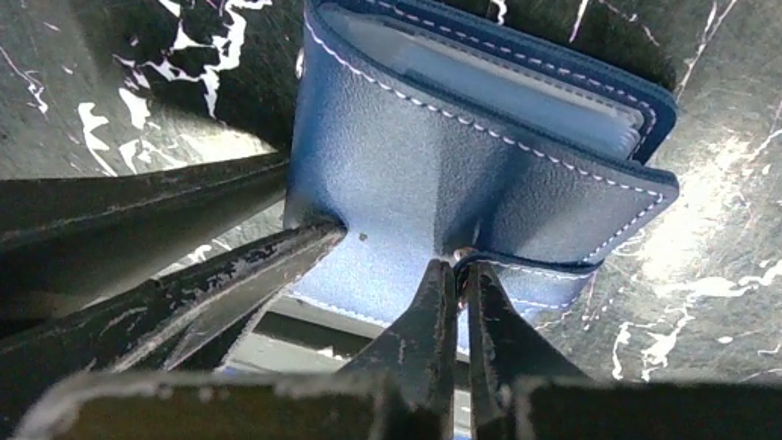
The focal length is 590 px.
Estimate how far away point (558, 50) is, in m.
0.110
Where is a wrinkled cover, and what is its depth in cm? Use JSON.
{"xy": [427, 174], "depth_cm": 12.3}
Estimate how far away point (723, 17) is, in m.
0.100
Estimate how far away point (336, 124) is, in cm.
11.8
